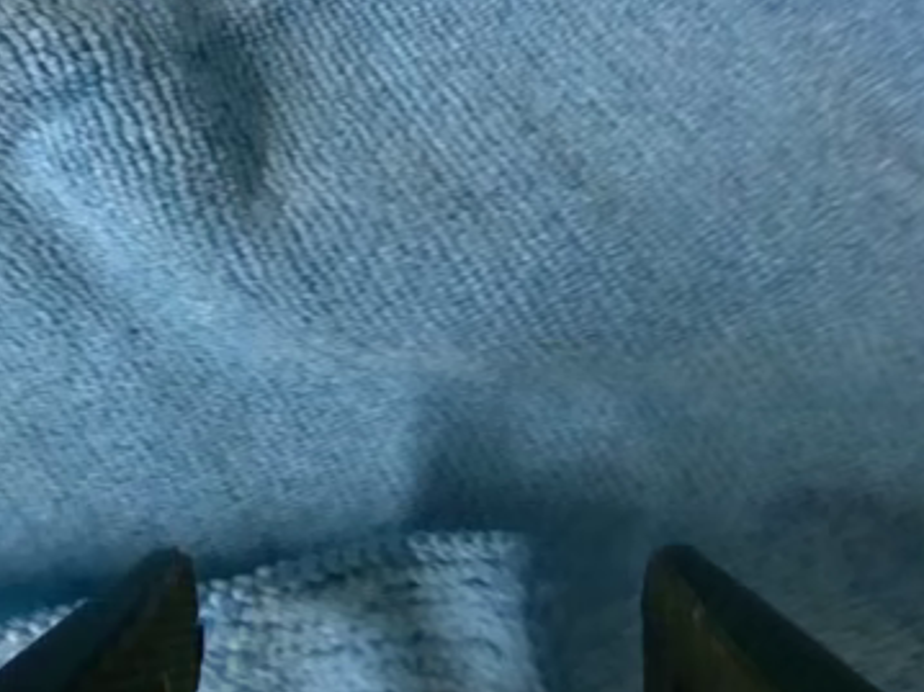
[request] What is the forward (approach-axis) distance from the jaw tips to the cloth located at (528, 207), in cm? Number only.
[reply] 5
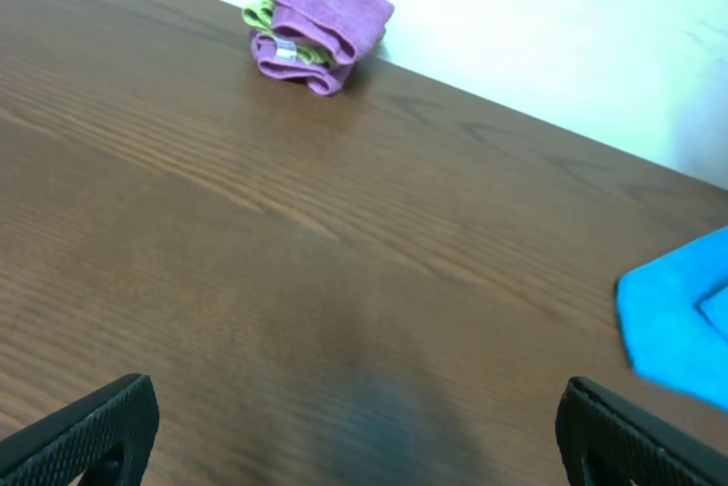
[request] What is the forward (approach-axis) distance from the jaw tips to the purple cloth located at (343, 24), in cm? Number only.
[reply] 39
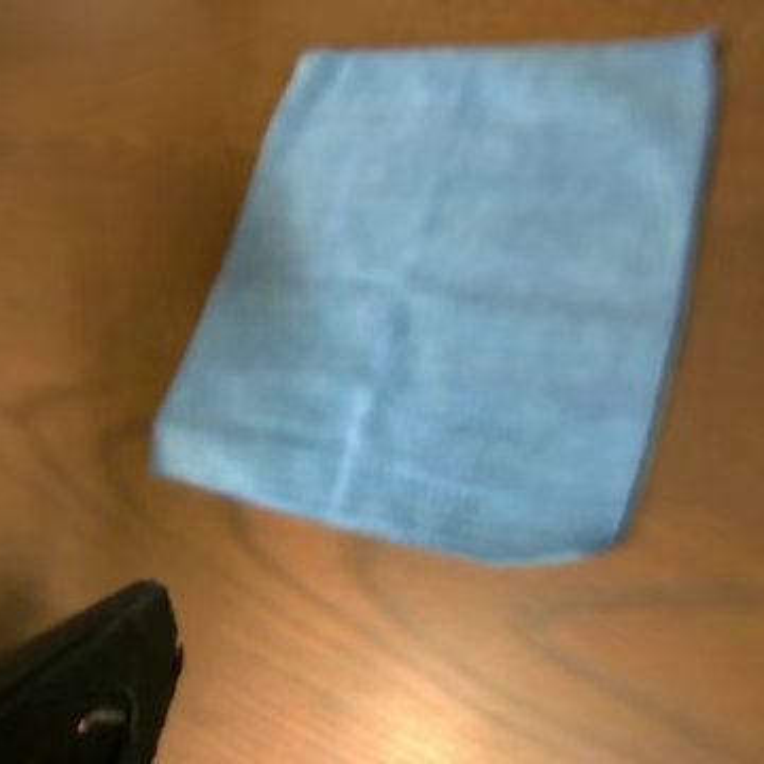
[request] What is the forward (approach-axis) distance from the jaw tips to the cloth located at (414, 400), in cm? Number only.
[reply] 26
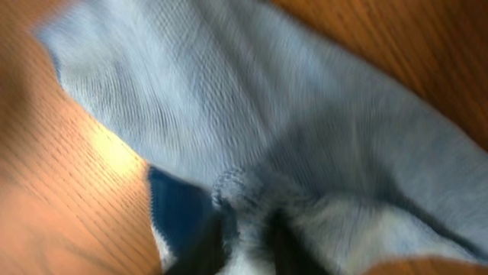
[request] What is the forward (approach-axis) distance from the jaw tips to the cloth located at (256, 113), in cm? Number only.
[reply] 8
